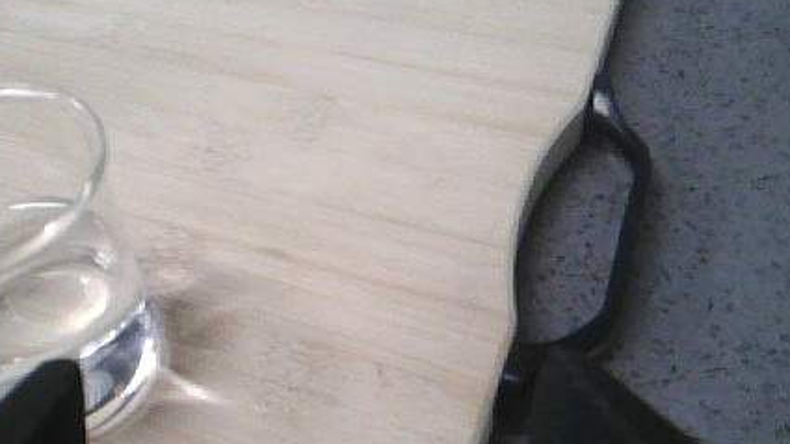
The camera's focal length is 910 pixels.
<question>so is the black strap handle at (603,117) left of the tool tip or what
A. Yes
B. No</question>
<answer>B</answer>
<question>Along the gripper's axis, how far is the black strap handle at (603,117) ahead of the jaws?
A. 23 centimeters
B. 14 centimeters</question>
<answer>B</answer>
